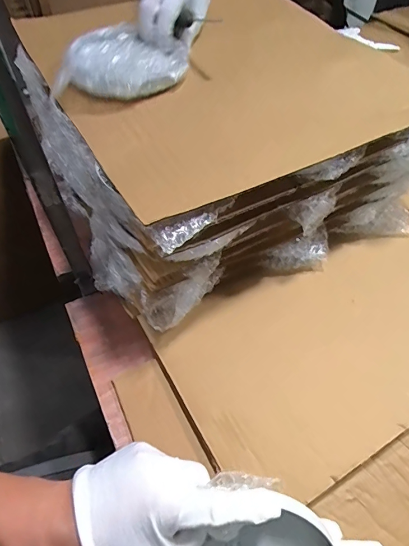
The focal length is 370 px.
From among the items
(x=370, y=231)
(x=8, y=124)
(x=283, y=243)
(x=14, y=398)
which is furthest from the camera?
(x=14, y=398)

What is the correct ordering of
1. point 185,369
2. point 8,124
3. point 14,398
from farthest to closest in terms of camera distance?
point 14,398, point 185,369, point 8,124

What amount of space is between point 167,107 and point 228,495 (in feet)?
1.268

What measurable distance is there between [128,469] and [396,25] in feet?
3.500

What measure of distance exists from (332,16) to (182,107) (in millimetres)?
741

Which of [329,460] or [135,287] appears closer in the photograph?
[329,460]

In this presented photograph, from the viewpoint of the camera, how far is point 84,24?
511 millimetres

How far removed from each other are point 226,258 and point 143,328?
12.7cm

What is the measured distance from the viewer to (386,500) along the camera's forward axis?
348 mm

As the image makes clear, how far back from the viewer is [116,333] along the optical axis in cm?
44.1

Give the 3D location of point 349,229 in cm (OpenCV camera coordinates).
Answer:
(19.4, -5.8, 49.6)

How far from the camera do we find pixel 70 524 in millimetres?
250

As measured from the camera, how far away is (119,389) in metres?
0.406

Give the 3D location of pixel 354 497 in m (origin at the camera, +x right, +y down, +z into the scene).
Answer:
(0.141, 0.212, 0.349)

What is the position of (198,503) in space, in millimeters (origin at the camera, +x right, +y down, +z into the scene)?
(-4, 149, 240)

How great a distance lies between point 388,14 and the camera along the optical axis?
35.60 inches

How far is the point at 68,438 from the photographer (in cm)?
48.4

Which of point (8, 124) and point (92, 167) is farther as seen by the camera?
point (92, 167)

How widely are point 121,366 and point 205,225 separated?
8.01 inches

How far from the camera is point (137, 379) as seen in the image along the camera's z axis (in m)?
0.409

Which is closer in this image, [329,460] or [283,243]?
[329,460]

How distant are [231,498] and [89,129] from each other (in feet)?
1.156

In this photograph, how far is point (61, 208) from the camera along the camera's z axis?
349 mm
